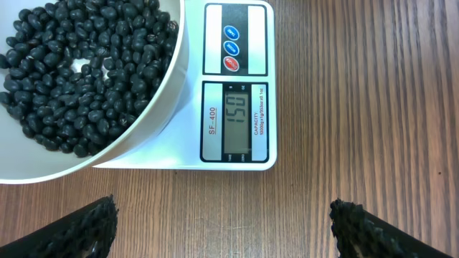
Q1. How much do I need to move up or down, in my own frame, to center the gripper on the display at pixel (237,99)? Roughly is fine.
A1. Up: 1 centimetre

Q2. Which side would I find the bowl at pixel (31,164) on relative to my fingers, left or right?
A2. Left

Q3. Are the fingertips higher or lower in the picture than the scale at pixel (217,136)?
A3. Lower

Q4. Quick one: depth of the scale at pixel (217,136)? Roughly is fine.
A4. 19 centimetres

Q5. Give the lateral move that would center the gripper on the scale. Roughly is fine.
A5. Left: 1 centimetre

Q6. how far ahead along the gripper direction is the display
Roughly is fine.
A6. 12 centimetres

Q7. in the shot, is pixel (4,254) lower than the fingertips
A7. Yes

